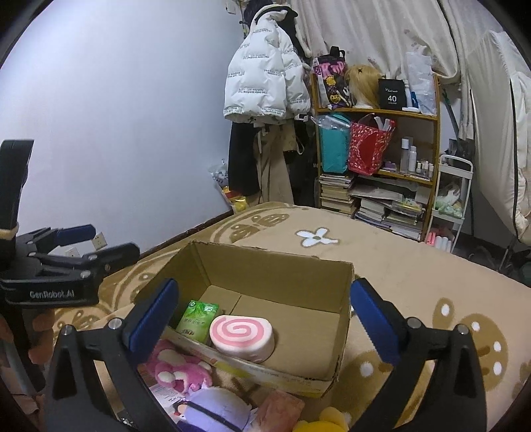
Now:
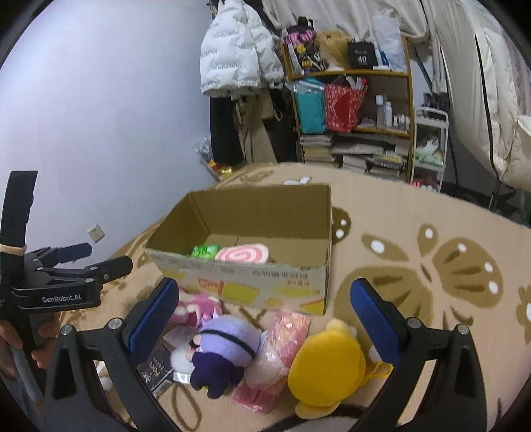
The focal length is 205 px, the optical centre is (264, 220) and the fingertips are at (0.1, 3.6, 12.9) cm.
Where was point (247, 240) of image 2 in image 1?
[249, 304]
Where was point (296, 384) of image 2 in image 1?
out of view
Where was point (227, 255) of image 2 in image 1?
[225, 325]
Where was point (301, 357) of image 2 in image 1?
out of view
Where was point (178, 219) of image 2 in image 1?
[176, 264]
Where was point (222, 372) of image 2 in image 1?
out of view
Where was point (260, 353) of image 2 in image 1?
[246, 430]
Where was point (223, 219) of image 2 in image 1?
[226, 273]
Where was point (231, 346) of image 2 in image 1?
[217, 425]
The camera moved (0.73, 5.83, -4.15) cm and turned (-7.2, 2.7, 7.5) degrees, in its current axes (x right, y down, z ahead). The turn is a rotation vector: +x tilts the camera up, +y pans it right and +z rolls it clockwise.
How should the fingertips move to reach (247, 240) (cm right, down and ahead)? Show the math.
In image 1: (249, 304)
Lens distortion: too large to triangulate
Estimated depth ≈ 38.1 cm
Right of the camera = (x − centre x) × depth / focal length = (247 − 264) × 38.1 / 205 = -3.2 cm
Down from the camera = (y − centre y) × depth / focal length = (240 − 220) × 38.1 / 205 = 3.7 cm
From the fingertips = (right, down, depth) − fingertips = (-3.2, 3.7, 38.1) − (0.1, 3.6, 12.9) = (-3.3, 0.1, 25.2) cm
Between the fingers? no
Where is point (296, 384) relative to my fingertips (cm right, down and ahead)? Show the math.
In image 1: out of view, so can't triangulate
Estimated depth ≈ 15.2 cm
Right of the camera ≈ 3.1 cm
Down from the camera ≈ 16.2 cm
From the fingertips = (right, down, depth) − fingertips = (3.1, 16.2, 15.2) − (0.1, 3.6, 12.9) = (3.0, 12.6, 2.3) cm
Between the fingers? no
